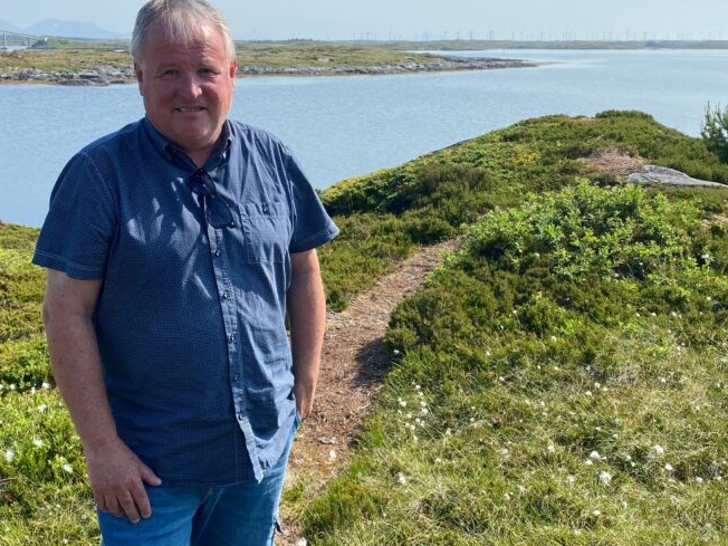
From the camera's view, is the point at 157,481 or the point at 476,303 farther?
the point at 476,303

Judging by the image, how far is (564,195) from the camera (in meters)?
10.3

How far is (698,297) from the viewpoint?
24.6ft

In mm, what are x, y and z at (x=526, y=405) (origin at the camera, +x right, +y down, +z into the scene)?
(1367, 1118, 5677)

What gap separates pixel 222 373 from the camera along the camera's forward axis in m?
2.46

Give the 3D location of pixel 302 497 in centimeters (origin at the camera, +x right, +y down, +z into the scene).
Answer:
(-45, 162, 490)

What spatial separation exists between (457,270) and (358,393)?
9.50 ft

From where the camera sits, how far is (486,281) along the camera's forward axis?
27.8 ft

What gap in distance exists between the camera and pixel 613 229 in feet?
30.3

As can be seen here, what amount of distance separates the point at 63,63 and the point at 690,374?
83.2 metres

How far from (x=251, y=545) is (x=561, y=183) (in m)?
11.5

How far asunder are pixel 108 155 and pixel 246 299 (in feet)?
2.27

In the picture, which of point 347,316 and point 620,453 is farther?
point 347,316

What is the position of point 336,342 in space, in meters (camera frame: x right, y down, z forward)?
(-0.32, 0.81, 7.86)

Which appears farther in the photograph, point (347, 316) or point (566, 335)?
point (347, 316)

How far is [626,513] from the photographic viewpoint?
4321mm

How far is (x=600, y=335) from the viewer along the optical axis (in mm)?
6793

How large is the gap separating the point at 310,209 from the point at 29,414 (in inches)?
149

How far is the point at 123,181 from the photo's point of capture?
2264 mm

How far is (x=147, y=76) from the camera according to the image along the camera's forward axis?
2.40 m

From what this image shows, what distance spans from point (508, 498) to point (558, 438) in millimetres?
990

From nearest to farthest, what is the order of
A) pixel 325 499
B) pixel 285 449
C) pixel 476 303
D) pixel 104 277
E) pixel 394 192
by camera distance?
pixel 104 277, pixel 285 449, pixel 325 499, pixel 476 303, pixel 394 192

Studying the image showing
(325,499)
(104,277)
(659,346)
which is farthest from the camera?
(659,346)
